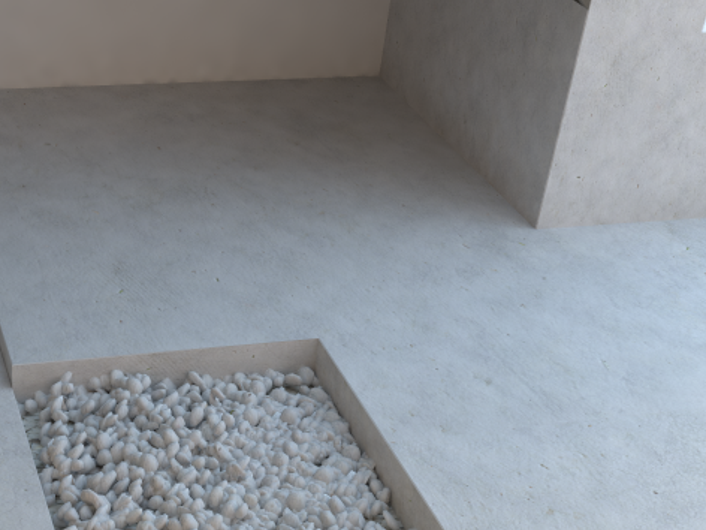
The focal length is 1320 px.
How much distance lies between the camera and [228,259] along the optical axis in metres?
3.34

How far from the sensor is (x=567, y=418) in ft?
9.46

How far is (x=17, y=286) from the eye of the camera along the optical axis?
3.09 metres

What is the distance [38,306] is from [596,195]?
1561 mm

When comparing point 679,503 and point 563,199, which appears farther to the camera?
point 563,199

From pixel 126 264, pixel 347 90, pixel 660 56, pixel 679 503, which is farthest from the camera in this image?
pixel 347 90

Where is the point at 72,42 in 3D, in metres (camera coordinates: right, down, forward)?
(-0.87, -0.68, 4.19)

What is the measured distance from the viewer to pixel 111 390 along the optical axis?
2898 mm

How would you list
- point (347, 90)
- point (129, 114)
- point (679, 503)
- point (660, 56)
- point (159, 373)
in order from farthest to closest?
point (347, 90) → point (129, 114) → point (660, 56) → point (159, 373) → point (679, 503)

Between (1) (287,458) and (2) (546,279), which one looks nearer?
(1) (287,458)

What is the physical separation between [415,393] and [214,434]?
1.48ft

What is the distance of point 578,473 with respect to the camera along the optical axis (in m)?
2.70

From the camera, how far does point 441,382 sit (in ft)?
9.68

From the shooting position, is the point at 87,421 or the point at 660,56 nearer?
the point at 87,421

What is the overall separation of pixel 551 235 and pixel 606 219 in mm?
192

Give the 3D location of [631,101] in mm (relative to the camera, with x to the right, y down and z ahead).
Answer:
(707, -404, 3627)

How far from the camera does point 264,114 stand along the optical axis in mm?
4220

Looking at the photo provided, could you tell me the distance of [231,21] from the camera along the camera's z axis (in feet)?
14.3

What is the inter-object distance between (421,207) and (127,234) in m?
0.84

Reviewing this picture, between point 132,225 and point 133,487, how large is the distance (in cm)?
106

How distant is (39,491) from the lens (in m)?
2.51

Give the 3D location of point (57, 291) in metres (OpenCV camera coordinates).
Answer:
(-0.69, 0.06, 3.10)

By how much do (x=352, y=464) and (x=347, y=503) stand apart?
0.14m
